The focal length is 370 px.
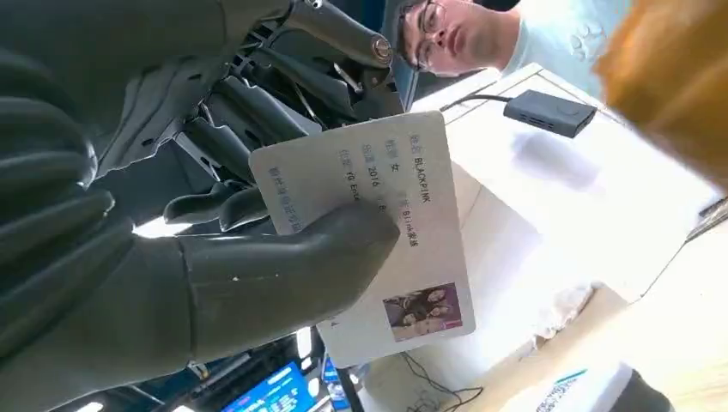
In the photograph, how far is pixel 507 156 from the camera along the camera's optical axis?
358mm

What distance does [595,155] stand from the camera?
36.4cm

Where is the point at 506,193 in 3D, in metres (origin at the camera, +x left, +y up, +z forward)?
(-0.122, 0.017, 0.334)

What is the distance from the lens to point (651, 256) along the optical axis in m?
0.299

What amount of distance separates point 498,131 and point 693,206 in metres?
0.185

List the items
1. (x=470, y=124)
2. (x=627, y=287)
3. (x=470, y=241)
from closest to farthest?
(x=627, y=287), (x=470, y=124), (x=470, y=241)

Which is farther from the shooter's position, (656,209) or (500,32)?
(500,32)

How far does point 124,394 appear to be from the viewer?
3.074 m

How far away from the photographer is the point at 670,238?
0.310 metres

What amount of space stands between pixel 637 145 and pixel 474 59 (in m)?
0.450

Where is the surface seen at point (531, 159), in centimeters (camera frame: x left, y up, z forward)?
(-15.5, 5.1, 35.7)

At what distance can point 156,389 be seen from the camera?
328.9 cm

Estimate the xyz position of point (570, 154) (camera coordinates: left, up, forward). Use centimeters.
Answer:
(-19.6, 5.7, 36.3)

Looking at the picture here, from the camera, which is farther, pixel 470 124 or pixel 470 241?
pixel 470 241

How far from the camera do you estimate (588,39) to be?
61.4 cm

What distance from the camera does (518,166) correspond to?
1.155 ft

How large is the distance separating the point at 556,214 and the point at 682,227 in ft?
0.353

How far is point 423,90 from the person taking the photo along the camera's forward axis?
3.077 meters

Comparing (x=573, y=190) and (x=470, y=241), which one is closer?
(x=573, y=190)

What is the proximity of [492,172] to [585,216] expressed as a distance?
88mm

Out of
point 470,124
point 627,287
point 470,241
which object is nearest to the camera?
point 627,287

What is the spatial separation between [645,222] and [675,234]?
0.079 feet
